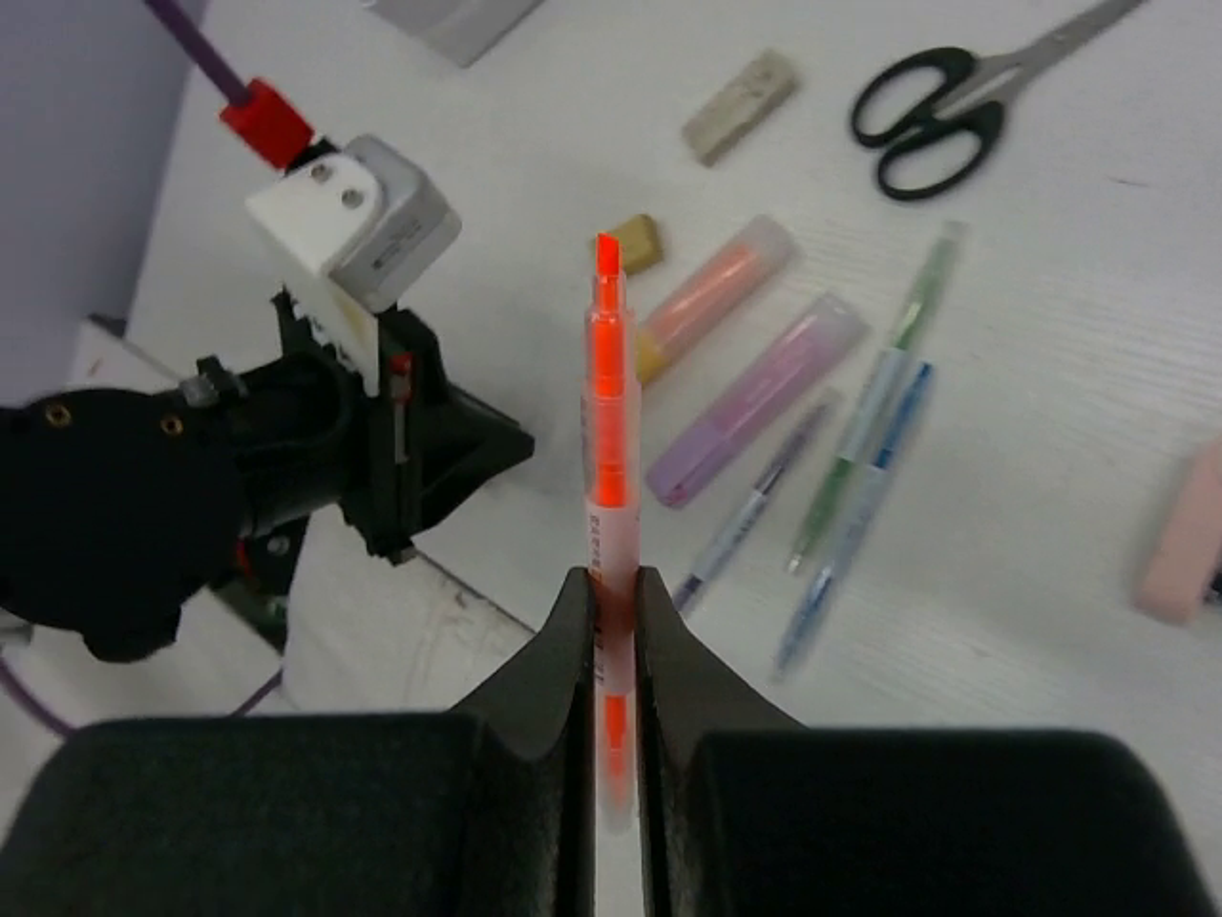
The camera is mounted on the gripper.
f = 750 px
| the small tan eraser at (766,85) max extent | 5.5 cm |
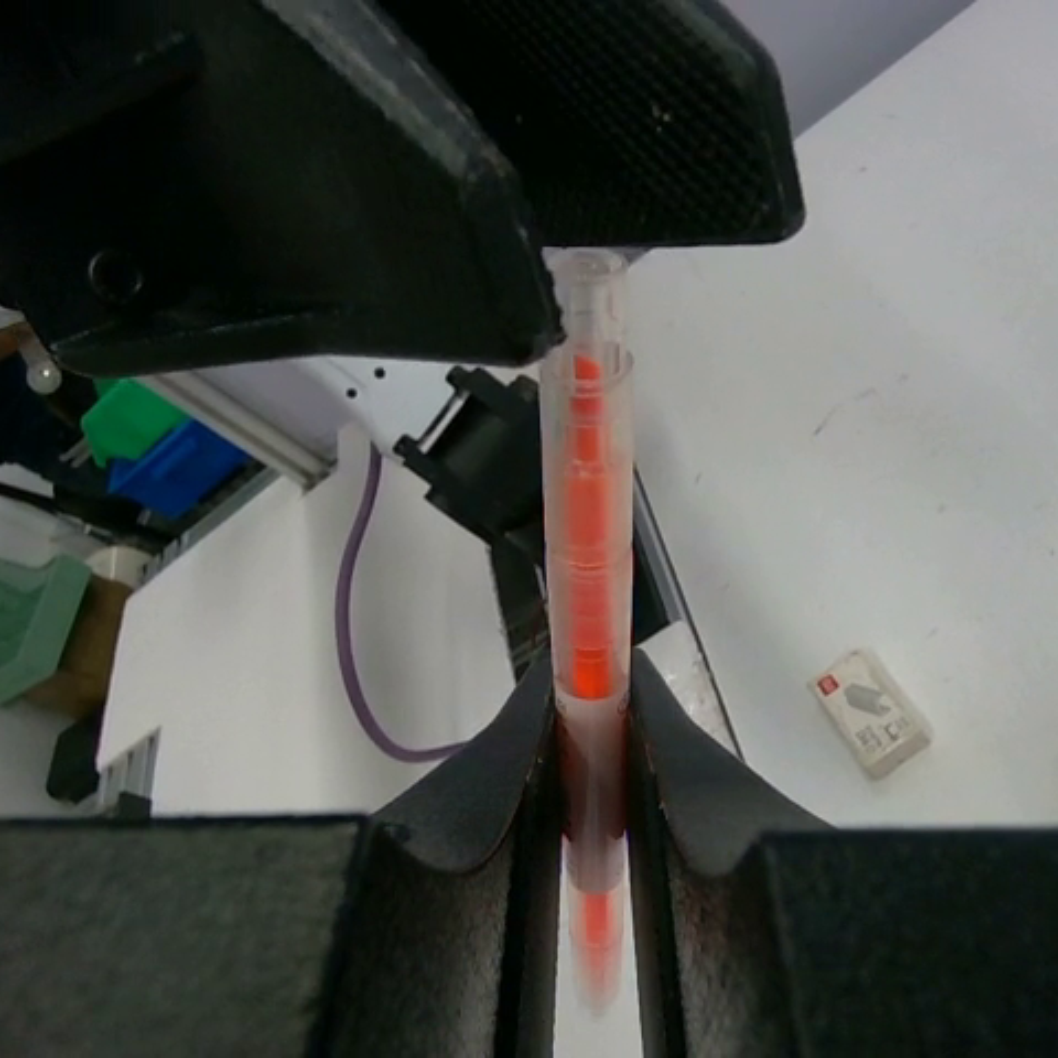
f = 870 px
| the white eraser max extent | 5.5 cm |
